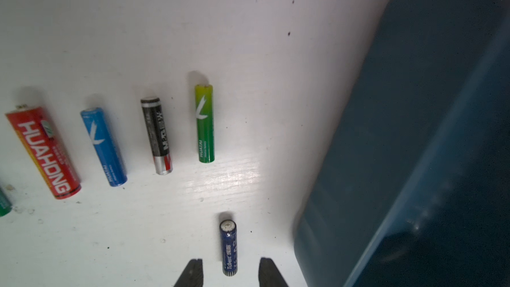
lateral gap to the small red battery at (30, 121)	left: 9.9 centimeters
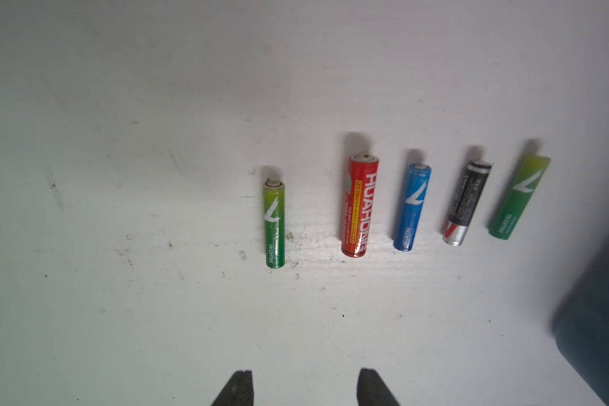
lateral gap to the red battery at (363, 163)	right: 2.3 centimeters
